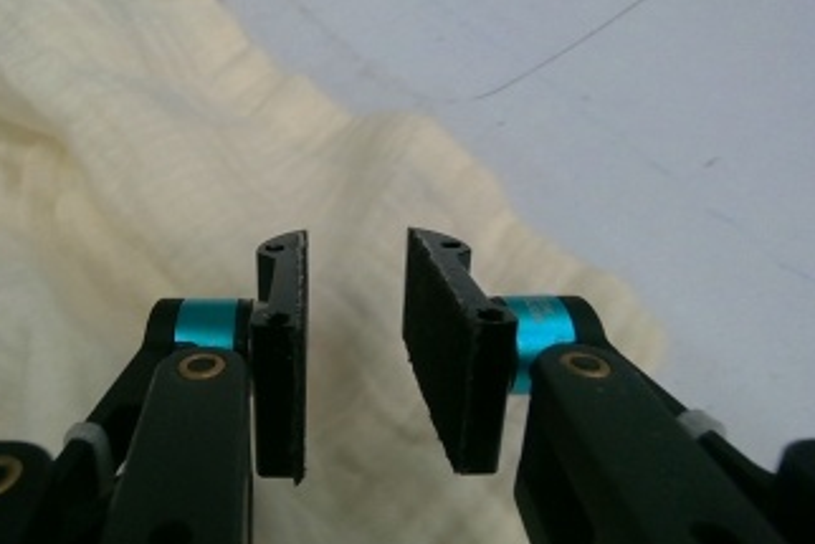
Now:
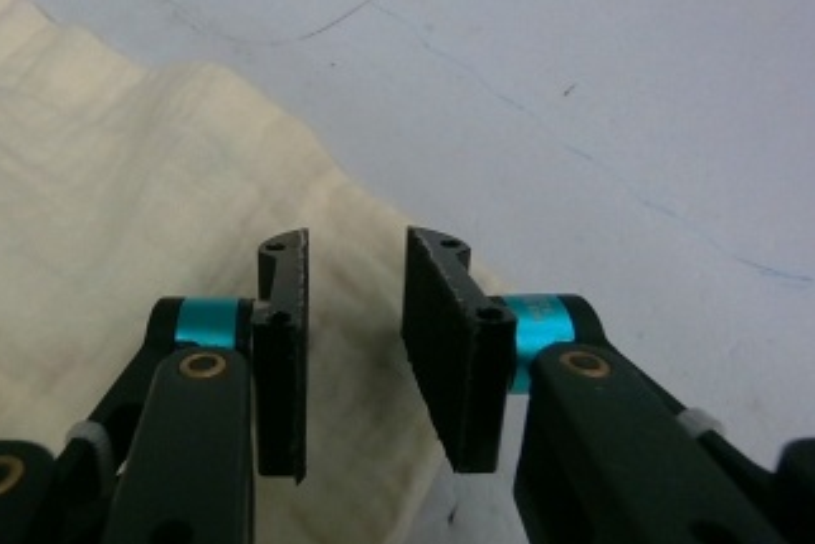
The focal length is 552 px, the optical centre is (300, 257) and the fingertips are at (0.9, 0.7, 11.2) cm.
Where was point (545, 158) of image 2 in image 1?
[689, 217]
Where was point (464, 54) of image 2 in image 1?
[617, 122]
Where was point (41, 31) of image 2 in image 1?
[269, 74]
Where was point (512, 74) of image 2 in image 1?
[661, 143]
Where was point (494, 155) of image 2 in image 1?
[644, 211]
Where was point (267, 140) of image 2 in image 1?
[461, 181]
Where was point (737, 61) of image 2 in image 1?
out of view
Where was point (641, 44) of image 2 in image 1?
[781, 124]
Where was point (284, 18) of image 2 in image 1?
[459, 81]
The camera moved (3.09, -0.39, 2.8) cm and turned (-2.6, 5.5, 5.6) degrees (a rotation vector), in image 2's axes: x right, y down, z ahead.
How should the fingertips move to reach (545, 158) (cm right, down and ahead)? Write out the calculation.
In image 1: (689, 217)
Lens distortion: small
With the camera's turn undone = (689, 217) rotated by (2.6, -5.5, -5.6) degrees = (610, 162)
Disparity in x = 610 − 545 = 65 px
Pixels from centre = 610 − 300 = 310 px
Depth = (focal length × move right − pixels from centre × move ahead) ÷ disparity = (552 × 3.09 − 310 × 2.8) ÷ 65 = (1705.68 − 868) ÷ 65 = 837.68 ÷ 65 = 12.9 cm
Right of the camera = (x − centre x) × depth ÷ focal length = (545 − 300) × 12.9 ÷ 552 = 5.7 cm
Down from the camera = (y − centre y) × depth ÷ focal length = (158 − 257) × 12.9 ÷ 552 = -2.3 cm
From the fingertips = (right, down, depth) − fingertips = (5.7, -2.3, 12.9) − (0.9, 0.7, 11.2) = (4.8, -3.0, 1.7) cm
Between the fingers? no
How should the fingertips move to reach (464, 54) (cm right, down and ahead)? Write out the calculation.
In image 1: (617, 122)
Lens distortion: small
With the camera's turn undone = (617, 122) rotated by (2.6, -5.5, -5.6) degrees = (539, 75)
Disparity in x = 539 − 464 = 75 px
Pixels from centre = 539 − 300 = 239 px
Depth = (focal length × move right − pixels from centre × move ahead) ÷ disparity = (552 × 3.09 − 239 × 2.8) ÷ 75 = (1705.68 − 669.2) ÷ 75 = 1036.48 ÷ 75 = 13.8 cm
Right of the camera = (x − centre x) × depth ÷ focal length = (464 − 300) × 13.8 ÷ 552 = 4.1 cm
Down from the camera = (y − centre y) × depth ÷ focal length = (54 − 257) × 13.8 ÷ 552 = -5.1 cm
From the fingertips = (right, down, depth) − fingertips = (4.1, -5.1, 13.8) − (0.9, 0.7, 11.2) = (3.2, -5.8, 2.6) cm
Between the fingers? no
